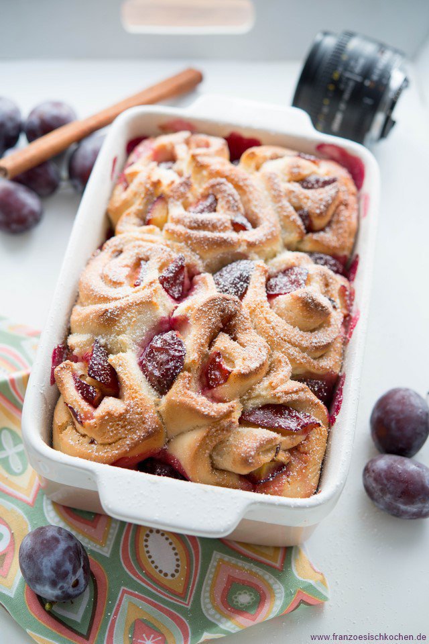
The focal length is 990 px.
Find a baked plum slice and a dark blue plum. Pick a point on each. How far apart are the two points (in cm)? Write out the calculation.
Baked plum slice: at (279, 419), depth ≈ 56.8 cm
Dark blue plum: at (54, 563), depth ≈ 55.4 cm
Gap across the image ≈ 14.9 cm
Depth gap = 56.8 − 55.4 = 1.4 cm
Straight-line distance = √(gap across the image² + depth gap²) = √(14.9² + 1.4²) = 15.0 cm
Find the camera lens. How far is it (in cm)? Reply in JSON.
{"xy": [351, 85], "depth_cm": 73.9}
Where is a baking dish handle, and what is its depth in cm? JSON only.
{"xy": [170, 503], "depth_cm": 51.7}
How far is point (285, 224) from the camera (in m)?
0.645
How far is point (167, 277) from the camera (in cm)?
60.3
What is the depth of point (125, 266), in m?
0.609
